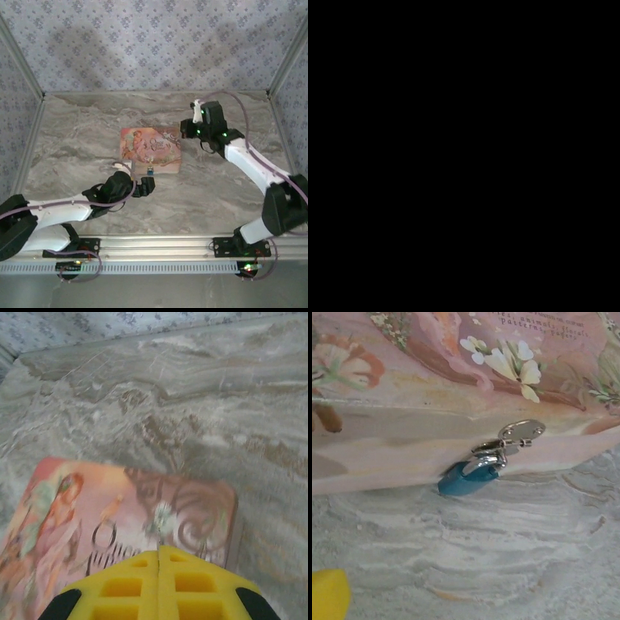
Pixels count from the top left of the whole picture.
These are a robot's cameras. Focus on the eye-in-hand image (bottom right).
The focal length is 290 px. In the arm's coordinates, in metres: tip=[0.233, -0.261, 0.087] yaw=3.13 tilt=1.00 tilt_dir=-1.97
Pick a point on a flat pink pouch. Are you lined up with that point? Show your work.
Flat pink pouch: at (394, 388)
Where the gripper would land if lowered vertically: (420, 596)
Error right in the image ≈ -0.041 m
Error up in the image ≈ 0.053 m
Image right, in the arm's axes = (cos(yaw), sin(yaw)) = (cos(3.13), sin(3.13)) = (-1.000, 0.012)
Image up, in the arm's axes = (-sin(yaw), cos(yaw)) = (-0.012, -1.000)
Move = error right × image right + error up × image up = -0.041 × (-1.000, 0.012) + 0.053 × (-0.012, -1.000) = (0.040, -0.053) m
Target = tip + move = (0.233, -0.261) + (0.040, -0.053) = (0.273, -0.314) m
Distance to move = √(0.040² + (-0.053)²) = 0.066 m
Lined up (within 0.02 m)? 0.066 ≥ 0.02, so no
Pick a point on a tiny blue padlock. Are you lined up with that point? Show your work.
Tiny blue padlock: at (466, 479)
Where the gripper would land if lowered vertically: (420, 596)
Error right in the image ≈ 0.006 m
Error up in the image ≈ 0.053 m
Image right, in the arm's axes = (cos(yaw), sin(yaw)) = (cos(3.13), sin(3.13)) = (-1.000, 0.012)
Image up, in the arm's axes = (-sin(yaw), cos(yaw)) = (-0.012, -1.000)
Move = error right × image right + error up × image up = 0.006 × (-1.000, 0.012) + 0.053 × (-0.012, -1.000) = (-0.007, -0.053) m
Target = tip + move = (0.233, -0.261) + (-0.007, -0.053) = (0.226, -0.314) m
Distance to move = √((-0.007)² + (-0.053)²) = 0.053 m
Lined up (within 0.02 m)? 0.053 ≥ 0.02, so no
